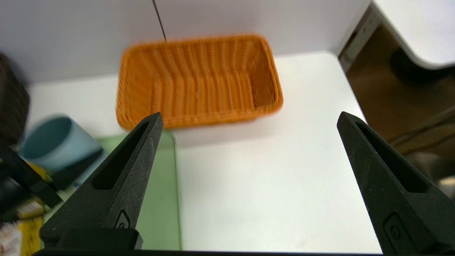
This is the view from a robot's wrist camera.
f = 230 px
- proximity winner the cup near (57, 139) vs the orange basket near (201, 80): The cup.
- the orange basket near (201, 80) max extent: 29.9 cm.
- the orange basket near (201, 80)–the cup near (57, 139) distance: 30.0 cm.
